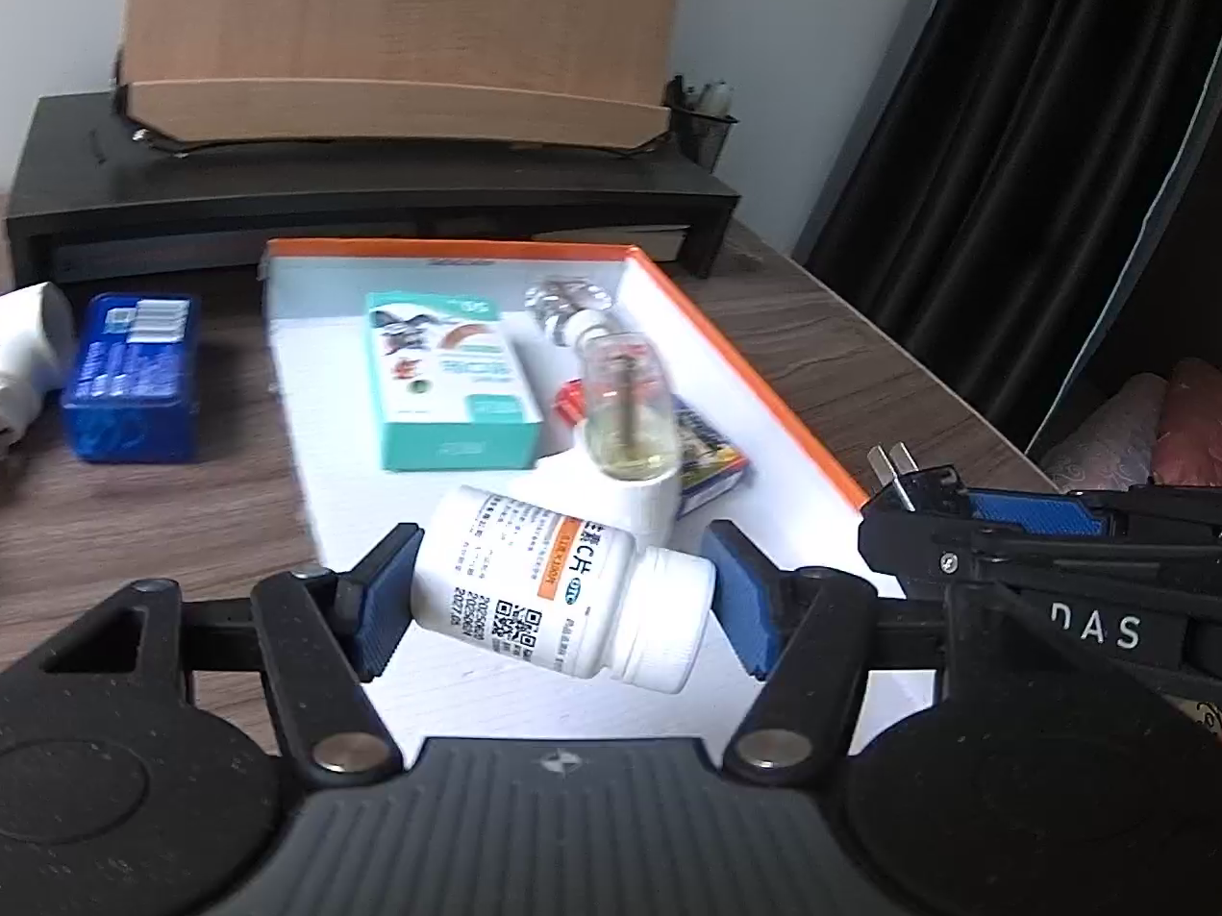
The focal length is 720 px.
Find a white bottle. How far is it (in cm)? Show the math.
Position in the image: (512, 579)
Edges: (419, 551), (702, 633)
Apparent size = √((702 − 419)² + (633 − 551)²) = 295 px
True size ≈ 5.5 cm
Distance = focal length × true size / apparent size = 720 × 5.5 / 295 = 13.4 cm
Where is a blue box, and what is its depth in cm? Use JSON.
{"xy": [128, 400], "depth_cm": 25.8}
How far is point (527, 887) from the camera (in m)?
0.04
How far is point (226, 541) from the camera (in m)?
0.26
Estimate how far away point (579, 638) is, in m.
0.12
